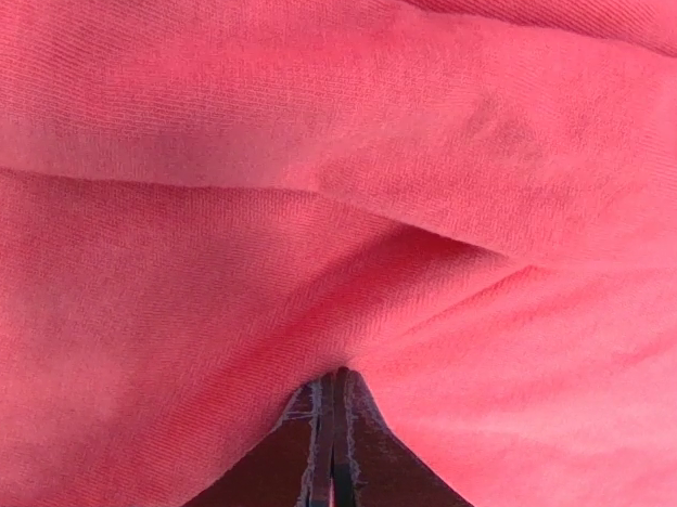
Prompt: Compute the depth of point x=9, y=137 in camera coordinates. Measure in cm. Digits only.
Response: 10.9

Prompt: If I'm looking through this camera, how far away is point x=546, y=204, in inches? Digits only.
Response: 5.8

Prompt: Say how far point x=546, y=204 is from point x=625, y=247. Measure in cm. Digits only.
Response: 2.7

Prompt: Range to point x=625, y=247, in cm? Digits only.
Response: 16.0

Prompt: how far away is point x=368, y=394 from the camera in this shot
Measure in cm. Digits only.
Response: 12.9

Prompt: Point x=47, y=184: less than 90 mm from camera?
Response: no

